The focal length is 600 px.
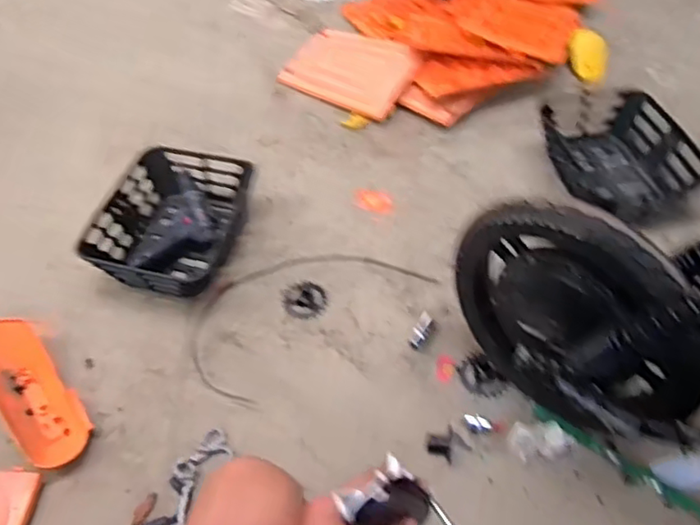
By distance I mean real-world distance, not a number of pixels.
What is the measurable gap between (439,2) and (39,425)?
4.923 feet

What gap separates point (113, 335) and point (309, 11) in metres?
1.16

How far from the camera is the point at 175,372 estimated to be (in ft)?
3.59

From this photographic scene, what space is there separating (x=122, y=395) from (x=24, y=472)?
184 mm

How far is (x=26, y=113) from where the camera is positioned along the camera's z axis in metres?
1.52

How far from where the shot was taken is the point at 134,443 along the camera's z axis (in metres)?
1.00

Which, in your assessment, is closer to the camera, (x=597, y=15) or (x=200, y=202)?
(x=200, y=202)

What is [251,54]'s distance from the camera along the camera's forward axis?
1.71 m

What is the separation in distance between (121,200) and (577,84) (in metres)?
1.11

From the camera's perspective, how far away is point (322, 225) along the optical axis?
128.5 centimetres

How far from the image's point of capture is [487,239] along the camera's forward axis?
911 millimetres

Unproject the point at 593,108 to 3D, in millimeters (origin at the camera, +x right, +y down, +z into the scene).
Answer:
(580, -367, 1431)

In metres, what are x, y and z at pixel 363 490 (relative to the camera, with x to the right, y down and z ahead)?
(0.009, 0.164, 0.439)

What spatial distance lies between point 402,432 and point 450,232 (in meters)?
0.44

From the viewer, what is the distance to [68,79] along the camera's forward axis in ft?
5.34

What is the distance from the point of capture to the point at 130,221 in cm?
121.9

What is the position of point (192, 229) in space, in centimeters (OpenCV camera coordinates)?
(-31.5, -6.7, 119.5)

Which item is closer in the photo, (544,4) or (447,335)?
(447,335)

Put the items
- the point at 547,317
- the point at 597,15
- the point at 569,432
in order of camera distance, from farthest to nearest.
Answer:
1. the point at 597,15
2. the point at 569,432
3. the point at 547,317

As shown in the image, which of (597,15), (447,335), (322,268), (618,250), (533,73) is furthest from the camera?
(597,15)

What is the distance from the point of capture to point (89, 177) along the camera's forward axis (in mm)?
1357

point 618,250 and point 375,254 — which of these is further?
point 375,254

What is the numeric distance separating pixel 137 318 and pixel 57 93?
0.79 metres
